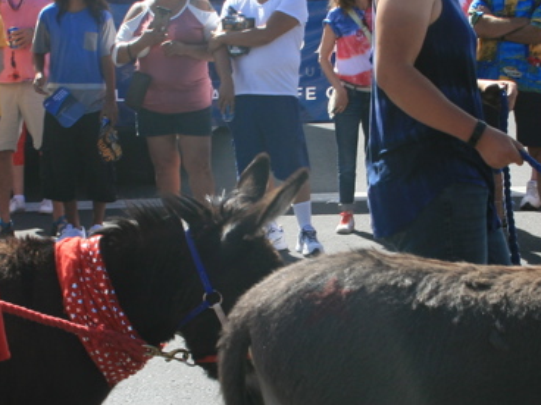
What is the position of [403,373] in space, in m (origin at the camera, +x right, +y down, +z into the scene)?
(0.35, 0.45, 3.12)

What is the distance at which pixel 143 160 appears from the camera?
10.8 m

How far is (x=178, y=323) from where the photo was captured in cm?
373

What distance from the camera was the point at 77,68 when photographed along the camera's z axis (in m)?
8.89

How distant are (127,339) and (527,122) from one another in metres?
4.99

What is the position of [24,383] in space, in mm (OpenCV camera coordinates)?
(-725, 537, 3610)

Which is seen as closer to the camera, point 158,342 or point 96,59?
point 158,342

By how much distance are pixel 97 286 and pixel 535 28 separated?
4.88 m

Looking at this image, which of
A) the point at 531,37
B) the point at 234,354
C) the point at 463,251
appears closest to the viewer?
the point at 234,354

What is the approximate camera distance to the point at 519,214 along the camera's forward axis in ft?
31.3

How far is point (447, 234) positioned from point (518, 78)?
165 inches

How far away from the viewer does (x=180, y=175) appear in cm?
926

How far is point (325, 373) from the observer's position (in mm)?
3123

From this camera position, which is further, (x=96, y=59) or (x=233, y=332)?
(x=96, y=59)

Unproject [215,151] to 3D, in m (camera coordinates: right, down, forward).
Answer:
(-0.52, -0.48, 11.60)

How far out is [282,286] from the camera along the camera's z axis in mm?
3247

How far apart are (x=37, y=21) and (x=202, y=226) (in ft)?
19.8

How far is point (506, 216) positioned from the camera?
449cm

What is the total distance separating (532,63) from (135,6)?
114 inches

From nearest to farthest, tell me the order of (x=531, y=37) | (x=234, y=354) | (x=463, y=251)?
1. (x=234, y=354)
2. (x=463, y=251)
3. (x=531, y=37)

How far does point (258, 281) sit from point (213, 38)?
4.99m

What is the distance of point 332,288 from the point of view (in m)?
3.20
